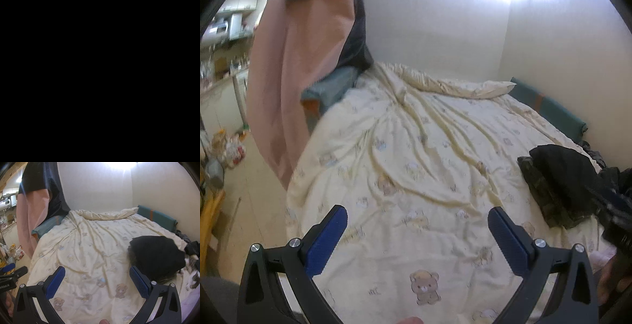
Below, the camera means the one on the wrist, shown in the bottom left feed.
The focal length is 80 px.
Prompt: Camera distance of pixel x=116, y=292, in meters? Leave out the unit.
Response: 0.281

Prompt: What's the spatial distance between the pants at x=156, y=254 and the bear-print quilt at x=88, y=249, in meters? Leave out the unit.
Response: 0.437

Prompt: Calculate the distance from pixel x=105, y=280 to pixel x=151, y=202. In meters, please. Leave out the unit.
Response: 1.418

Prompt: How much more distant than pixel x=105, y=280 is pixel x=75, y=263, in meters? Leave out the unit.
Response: 0.106

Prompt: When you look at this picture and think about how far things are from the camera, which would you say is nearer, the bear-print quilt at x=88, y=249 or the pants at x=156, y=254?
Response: pants

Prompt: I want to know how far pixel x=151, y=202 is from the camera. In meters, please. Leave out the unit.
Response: 0.995

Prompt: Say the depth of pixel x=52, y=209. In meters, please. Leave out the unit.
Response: 0.829

